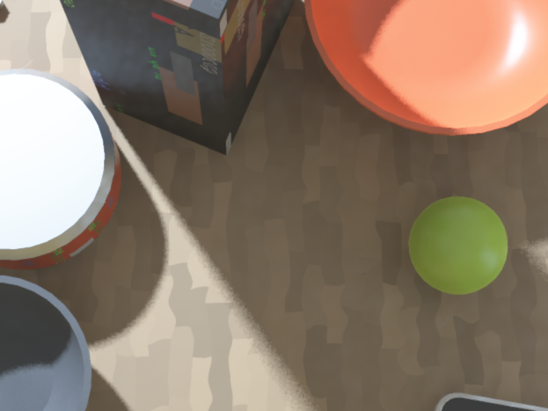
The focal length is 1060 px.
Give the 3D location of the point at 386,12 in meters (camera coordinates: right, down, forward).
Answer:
(0.054, -0.092, 0.507)

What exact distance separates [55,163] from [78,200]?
0.063ft

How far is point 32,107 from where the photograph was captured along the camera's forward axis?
1.506 ft

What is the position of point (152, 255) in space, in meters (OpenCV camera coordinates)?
(-0.055, 0.023, 0.482)

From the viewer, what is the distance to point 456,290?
457 millimetres

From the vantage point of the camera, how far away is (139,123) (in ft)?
1.62

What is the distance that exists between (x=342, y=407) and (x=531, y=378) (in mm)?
86

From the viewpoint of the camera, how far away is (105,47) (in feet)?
1.34

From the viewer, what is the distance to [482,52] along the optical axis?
504 millimetres

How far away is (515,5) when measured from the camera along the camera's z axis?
0.51m

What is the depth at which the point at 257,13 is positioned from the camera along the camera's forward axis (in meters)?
0.41

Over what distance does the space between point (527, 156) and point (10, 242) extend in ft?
0.78

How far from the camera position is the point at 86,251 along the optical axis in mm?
482

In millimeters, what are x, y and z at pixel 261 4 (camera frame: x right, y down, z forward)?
(-5, -77, 408)

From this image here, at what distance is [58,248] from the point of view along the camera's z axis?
1.480 feet
